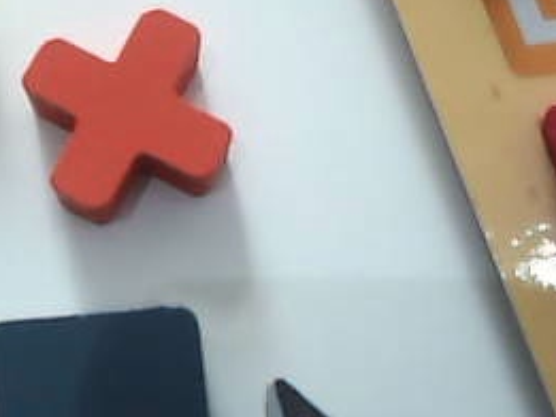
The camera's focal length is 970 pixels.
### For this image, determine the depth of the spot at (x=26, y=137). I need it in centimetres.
14.4 cm from the camera.

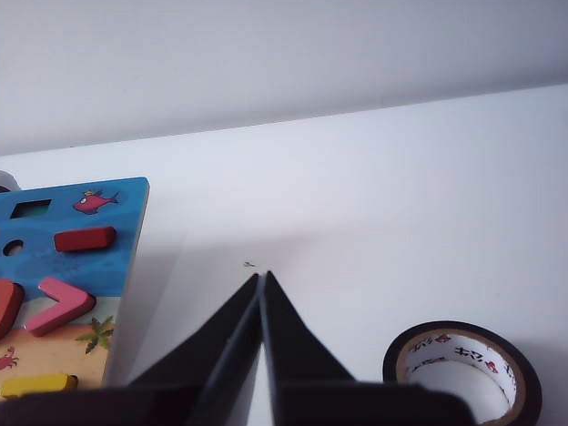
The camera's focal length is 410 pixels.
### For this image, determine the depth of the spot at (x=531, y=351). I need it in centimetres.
21.2 cm from the camera.

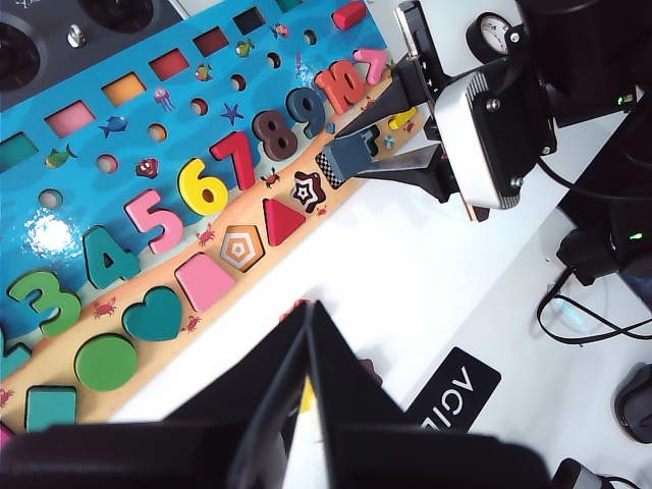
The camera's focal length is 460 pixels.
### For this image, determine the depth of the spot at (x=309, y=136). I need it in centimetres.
35.5 cm from the camera.

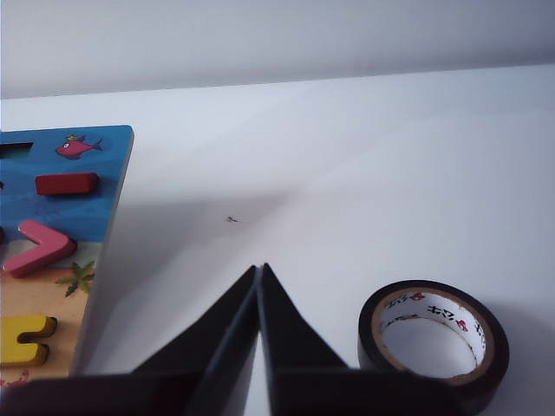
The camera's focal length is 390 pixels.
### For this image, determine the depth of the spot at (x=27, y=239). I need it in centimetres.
22.9 cm from the camera.

